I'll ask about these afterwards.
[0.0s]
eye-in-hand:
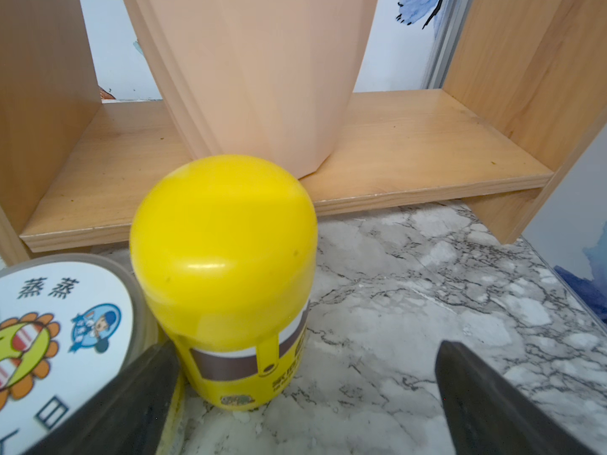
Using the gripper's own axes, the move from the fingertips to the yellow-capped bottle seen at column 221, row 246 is 0.03 metres left, 0.03 metres up and 0.01 metres forward.
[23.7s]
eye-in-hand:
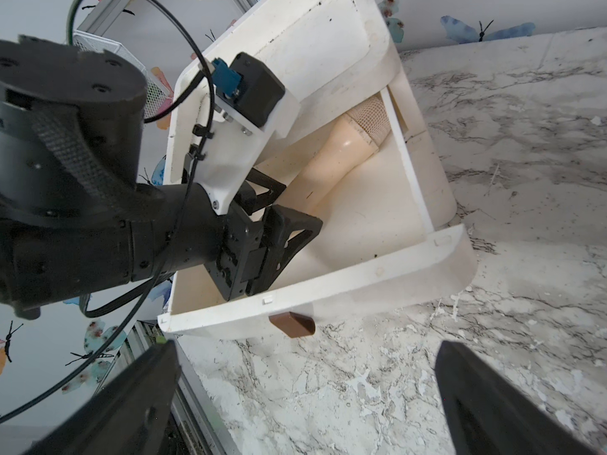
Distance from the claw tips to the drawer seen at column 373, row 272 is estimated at 0.08 metres.
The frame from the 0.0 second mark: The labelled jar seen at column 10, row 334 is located 0.10 metres from the end effector's fingertips.
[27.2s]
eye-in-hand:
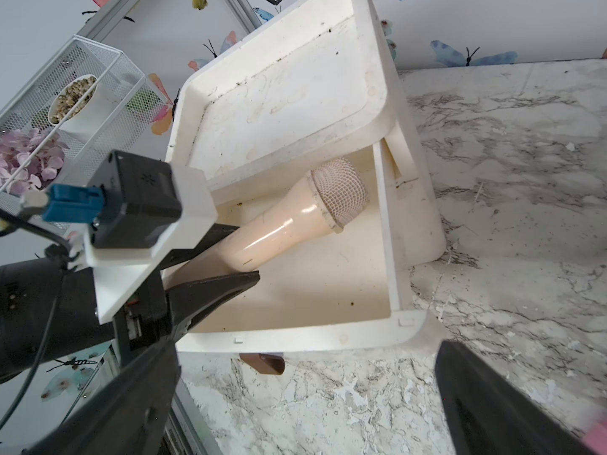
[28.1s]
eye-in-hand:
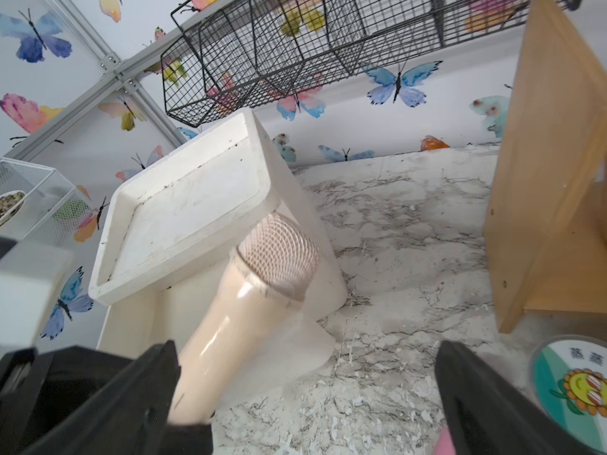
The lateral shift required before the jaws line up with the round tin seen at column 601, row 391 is 0.24 metres right.
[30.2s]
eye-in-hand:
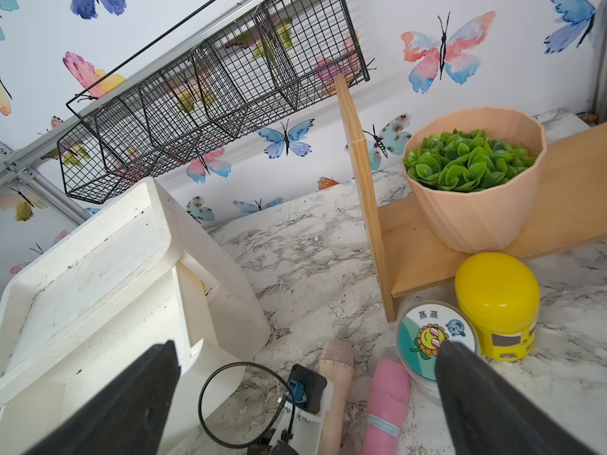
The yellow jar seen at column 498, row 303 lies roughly 0.27 metres from the fingertips.
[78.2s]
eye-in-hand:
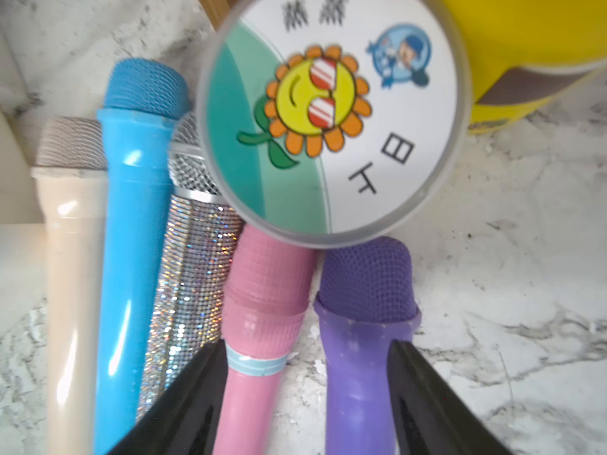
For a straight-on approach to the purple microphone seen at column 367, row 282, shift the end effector 0.03 metres right and 0.00 metres up.
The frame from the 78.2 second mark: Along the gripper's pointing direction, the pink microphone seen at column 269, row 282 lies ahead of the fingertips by 0.04 metres.
